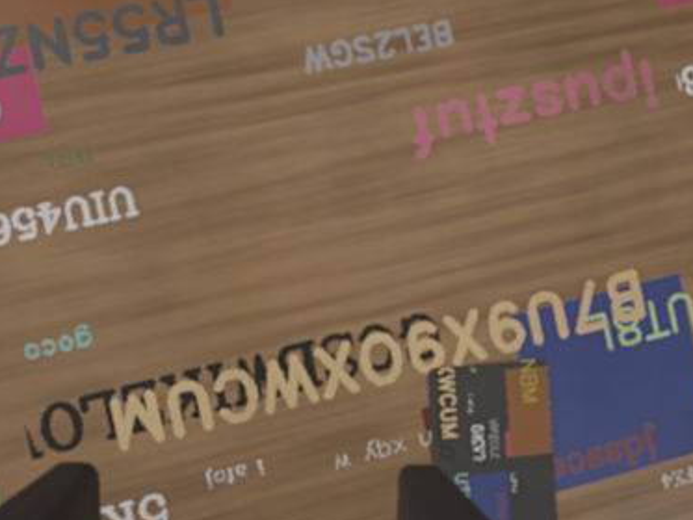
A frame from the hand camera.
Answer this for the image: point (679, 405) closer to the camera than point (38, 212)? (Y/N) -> N
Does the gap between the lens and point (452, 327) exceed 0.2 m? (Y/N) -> Y
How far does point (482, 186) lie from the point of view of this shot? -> About 0.324 m
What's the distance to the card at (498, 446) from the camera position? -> About 0.331 m
